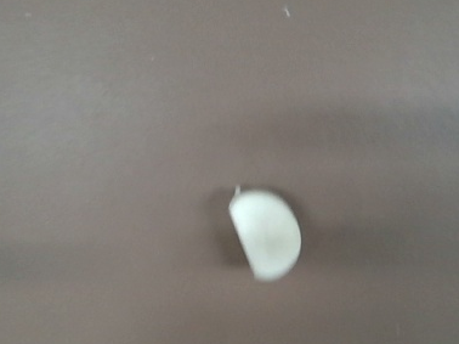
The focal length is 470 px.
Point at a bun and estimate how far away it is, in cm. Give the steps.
Location: (265, 232)
Endpoints: (250, 188), (286, 274)
Span in the image = √((286 − 250)² + (274 − 188)²) = 93 px
Actual span ≈ 6.8 cm
Distance from the camera = focal length × actual span ÷ span in the image = 470 × 6.8 ÷ 93 = 34.4 cm
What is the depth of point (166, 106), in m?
0.34
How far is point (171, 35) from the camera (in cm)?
33.0
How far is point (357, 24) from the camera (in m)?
0.34
